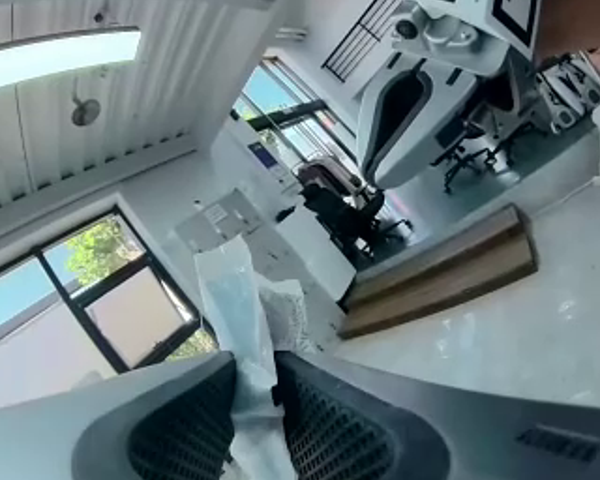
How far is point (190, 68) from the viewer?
240.8 cm

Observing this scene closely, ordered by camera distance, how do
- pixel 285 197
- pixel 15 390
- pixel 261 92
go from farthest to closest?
pixel 261 92
pixel 285 197
pixel 15 390

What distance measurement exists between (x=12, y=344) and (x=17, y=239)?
3.316 ft

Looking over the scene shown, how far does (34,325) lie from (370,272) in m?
3.66

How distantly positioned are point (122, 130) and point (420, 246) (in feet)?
10.98

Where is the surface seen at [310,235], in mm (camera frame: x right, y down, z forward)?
(126, -55, 3429)

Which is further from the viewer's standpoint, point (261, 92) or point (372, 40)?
point (372, 40)

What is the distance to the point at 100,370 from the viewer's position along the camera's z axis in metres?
2.22

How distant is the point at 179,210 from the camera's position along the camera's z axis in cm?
309.4

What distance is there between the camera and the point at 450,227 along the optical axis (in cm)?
268.7

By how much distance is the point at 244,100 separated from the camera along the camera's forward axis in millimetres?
5472

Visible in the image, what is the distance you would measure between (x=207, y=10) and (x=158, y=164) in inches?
74.58

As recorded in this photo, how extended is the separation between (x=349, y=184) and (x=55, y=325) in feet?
14.70

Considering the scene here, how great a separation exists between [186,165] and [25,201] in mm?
1985

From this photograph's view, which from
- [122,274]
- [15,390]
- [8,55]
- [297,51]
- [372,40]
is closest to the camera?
[8,55]

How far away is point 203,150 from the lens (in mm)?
3696

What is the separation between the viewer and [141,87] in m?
2.11

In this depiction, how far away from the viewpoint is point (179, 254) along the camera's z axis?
261.8cm

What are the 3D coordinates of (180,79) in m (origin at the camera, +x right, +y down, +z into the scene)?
(-1.176, -1.641, 2.445)

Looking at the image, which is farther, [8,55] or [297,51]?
[297,51]

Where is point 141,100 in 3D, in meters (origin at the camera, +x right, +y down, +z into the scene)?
(-1.503, -1.353, 2.263)

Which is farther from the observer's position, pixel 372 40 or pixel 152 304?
pixel 372 40

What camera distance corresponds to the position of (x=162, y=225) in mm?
2897
